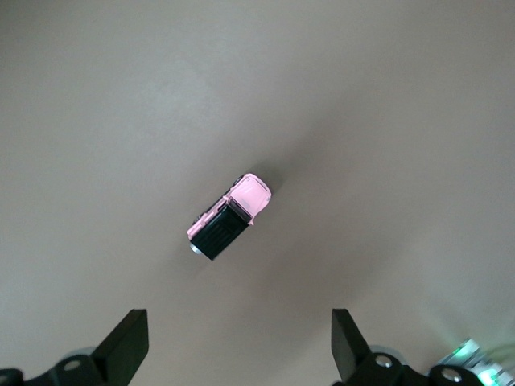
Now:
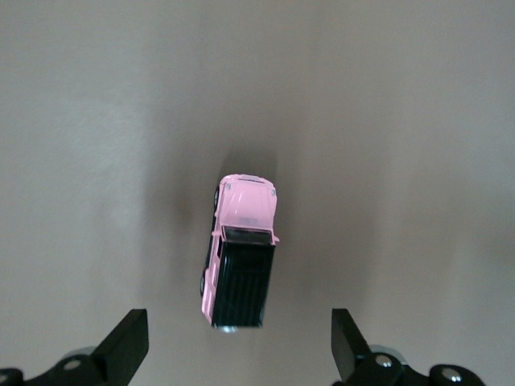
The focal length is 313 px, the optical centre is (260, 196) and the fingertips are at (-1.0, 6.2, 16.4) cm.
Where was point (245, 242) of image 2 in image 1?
[236, 212]
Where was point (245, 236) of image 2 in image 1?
[238, 210]
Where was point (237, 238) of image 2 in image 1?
[234, 208]
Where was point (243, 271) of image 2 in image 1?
[225, 226]
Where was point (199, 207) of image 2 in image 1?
[225, 178]
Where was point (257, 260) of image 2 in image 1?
[235, 225]
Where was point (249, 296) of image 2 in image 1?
[218, 240]
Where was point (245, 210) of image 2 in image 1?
[247, 197]
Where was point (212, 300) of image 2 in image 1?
[198, 229]
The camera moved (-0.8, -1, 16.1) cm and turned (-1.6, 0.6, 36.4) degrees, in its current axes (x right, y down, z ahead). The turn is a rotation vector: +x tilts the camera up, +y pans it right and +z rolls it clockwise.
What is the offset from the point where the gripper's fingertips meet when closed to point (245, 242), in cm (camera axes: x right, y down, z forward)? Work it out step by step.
In image 1: (236, 212)
Lens distortion: small
Corrected for the turn = (236, 212) rotated by (1.6, -0.6, -36.4) degrees = (244, 216)
Disparity in y = 216 − 242 = -26 px
Pixels from centre = 216 − 196 = 20 px
Depth = (focal length × move down − pixels from centre × move ahead) ÷ disparity = (313 × (-1) − 20 × 16.1) ÷ (-26) = (-313 − 322) ÷ (-26) = -635 ÷ (-26) = 24.4 cm
Right of the camera = (x − centre x) × depth ÷ focal length = (245 − 260) × 24.4 ÷ 313 = -1.2 cm
Down from the camera = (y − centre y) × depth ÷ focal length = (242 − 196) × 24.4 ÷ 313 = 3.6 cm
From the fingertips = (right, down, depth) − fingertips = (-1.2, 3.6, 24.4) − (-1.0, 6.2, 16.4) = (-0.2, -2.6, 8.0) cm
Between the fingers? no
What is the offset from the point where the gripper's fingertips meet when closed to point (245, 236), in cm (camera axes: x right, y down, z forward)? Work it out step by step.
In image 1: (238, 210)
Lens distortion: small
Corrected for the turn = (238, 210) rotated by (1.6, -0.6, -36.4) degrees = (245, 213)
Disparity in y = 213 − 236 = -23 px
Pixels from centre = 213 − 196 = 17 px
Depth = (focal length × move down − pixels from centre × move ahead) ÷ disparity = (313 × (-1) − 17 × 16.1) ÷ (-23) = (-313 − 273.7) ÷ (-23) = -586.7 ÷ (-23) = 25.5 cm
Right of the camera = (x − centre x) × depth ÷ focal length = (245 − 260) × 25.5 ÷ 313 = -1.2 cm
Down from the camera = (y − centre y) × depth ÷ focal length = (236 − 196) × 25.5 ÷ 313 = 3.3 cm
From the fingertips = (right, down, depth) − fingertips = (-1.2, 3.3, 25.5) − (-1.0, 6.2, 16.4) = (-0.2, -2.9, 9.1) cm
Between the fingers? no
